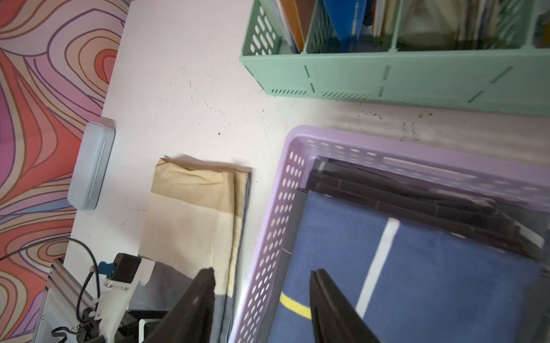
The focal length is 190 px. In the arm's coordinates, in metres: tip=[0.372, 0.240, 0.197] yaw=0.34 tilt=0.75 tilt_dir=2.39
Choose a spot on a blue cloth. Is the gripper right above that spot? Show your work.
Blue cloth: pixel (447, 294)
Spot straight below the gripper: (310, 246)
Gap right in the image ≈ 0.100 m
Gap up in the image ≈ -0.024 m
Image right, in the arm's axes = (cos(yaw), sin(yaw)) = (cos(0.34), sin(0.34)) = (0.943, 0.333)
Image up, in the arm's axes = (-sin(yaw), cos(yaw)) = (-0.333, 0.943)
Move = gap right × image right + gap up × image up = 0.100 × (0.943, 0.333) + (-0.024) × (-0.333, 0.943) = (0.102, 0.011) m
Goal = tip + move = (0.372, 0.240) + (0.102, 0.011) = (0.474, 0.251) m
Length of the move = √(0.102² + 0.011²) = 0.103 m
Lined up (within 0.02 m)? 0.103 ≥ 0.02, so no
